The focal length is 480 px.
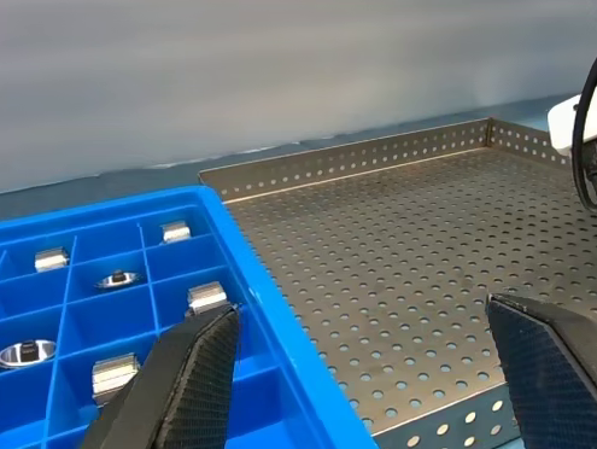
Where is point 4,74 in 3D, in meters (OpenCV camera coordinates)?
(-0.333, -0.170, 0.555)

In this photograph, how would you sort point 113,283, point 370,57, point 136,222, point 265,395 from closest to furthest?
1. point 265,395
2. point 113,283
3. point 136,222
4. point 370,57

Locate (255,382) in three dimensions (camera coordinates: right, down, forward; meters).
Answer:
(-0.020, 0.072, 0.216)

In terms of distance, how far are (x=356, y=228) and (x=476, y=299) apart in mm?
141

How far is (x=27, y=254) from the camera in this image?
14.22 inches

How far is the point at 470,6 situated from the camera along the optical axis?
0.71 m

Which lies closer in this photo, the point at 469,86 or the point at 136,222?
the point at 136,222

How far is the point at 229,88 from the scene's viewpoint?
64.1cm

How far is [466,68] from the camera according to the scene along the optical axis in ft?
2.44

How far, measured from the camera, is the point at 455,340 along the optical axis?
0.28 m

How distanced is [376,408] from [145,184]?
448 millimetres

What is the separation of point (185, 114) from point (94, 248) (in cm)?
30.8

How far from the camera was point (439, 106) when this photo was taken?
0.75 m

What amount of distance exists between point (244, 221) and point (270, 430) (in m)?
0.26

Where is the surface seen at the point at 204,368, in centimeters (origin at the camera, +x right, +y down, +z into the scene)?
(-1.6, 2.5, 8.1)

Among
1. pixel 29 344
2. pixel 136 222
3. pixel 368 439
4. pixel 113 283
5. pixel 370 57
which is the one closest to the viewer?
pixel 368 439

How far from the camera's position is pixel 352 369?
0.864ft

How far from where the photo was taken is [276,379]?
219 mm

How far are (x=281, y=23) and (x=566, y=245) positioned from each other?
44.9cm

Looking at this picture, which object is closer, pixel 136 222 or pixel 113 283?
pixel 113 283

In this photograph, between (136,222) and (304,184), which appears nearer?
(136,222)

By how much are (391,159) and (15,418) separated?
45.0 centimetres

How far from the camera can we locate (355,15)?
0.66 metres
